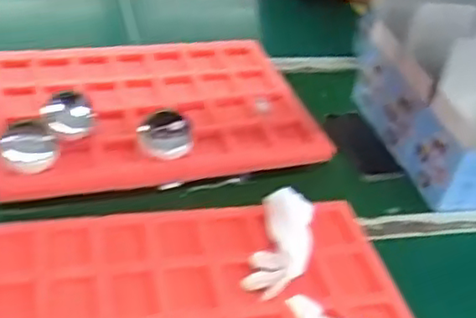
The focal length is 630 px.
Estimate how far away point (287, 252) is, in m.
0.766
